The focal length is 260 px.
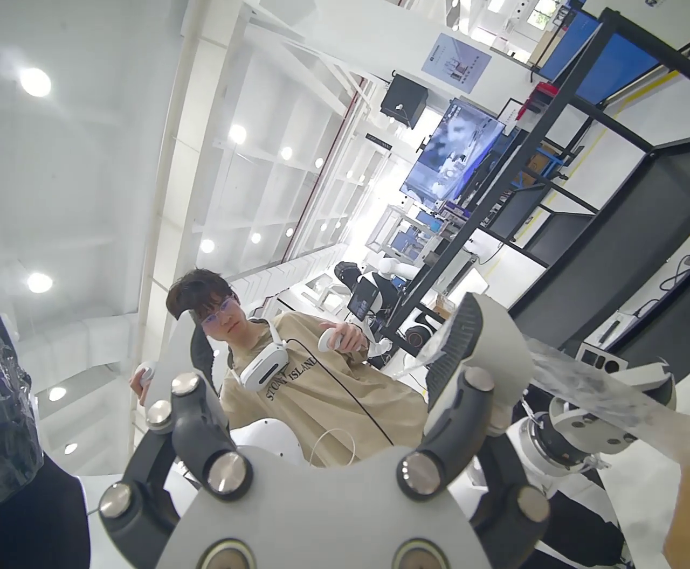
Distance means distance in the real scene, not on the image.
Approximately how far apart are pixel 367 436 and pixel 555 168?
3.247m

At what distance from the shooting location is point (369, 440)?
0.621 meters

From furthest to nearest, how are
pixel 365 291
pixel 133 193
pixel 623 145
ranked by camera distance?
pixel 133 193
pixel 623 145
pixel 365 291

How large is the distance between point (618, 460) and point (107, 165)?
3.388 metres

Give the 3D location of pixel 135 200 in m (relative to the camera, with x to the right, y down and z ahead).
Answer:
(-2.076, -0.783, 2.513)

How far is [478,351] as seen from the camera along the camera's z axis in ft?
0.268

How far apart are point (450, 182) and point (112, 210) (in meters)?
3.305

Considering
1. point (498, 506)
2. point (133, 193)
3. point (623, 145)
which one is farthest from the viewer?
point (133, 193)

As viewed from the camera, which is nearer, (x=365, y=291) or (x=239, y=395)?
(x=239, y=395)

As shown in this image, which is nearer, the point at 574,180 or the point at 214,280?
the point at 214,280

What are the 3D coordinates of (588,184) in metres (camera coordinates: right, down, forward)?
(2.032, -0.784, 2.037)

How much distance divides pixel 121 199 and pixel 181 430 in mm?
3241

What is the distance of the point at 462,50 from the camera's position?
2.423m

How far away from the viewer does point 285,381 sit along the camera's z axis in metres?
0.716

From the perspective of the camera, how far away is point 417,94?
2733 mm

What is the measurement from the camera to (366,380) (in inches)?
28.58

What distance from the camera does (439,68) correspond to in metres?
2.533

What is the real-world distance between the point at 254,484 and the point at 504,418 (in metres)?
0.072

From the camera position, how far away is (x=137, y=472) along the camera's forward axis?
64 mm

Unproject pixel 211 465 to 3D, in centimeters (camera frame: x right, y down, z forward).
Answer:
(-3.1, 4.4, 6.0)

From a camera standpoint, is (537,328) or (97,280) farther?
(97,280)

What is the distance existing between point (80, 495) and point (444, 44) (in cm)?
361.7

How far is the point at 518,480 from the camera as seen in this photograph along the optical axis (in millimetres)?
68
